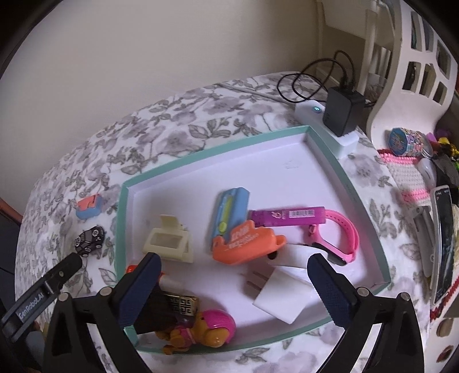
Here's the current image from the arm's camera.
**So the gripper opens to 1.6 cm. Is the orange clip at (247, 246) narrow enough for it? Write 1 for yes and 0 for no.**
0

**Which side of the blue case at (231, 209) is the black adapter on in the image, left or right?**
right

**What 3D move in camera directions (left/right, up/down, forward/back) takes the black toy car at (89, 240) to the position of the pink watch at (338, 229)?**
35.2 cm to the right, 2.9 cm up, 3.2 cm back

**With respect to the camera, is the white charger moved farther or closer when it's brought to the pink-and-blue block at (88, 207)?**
farther

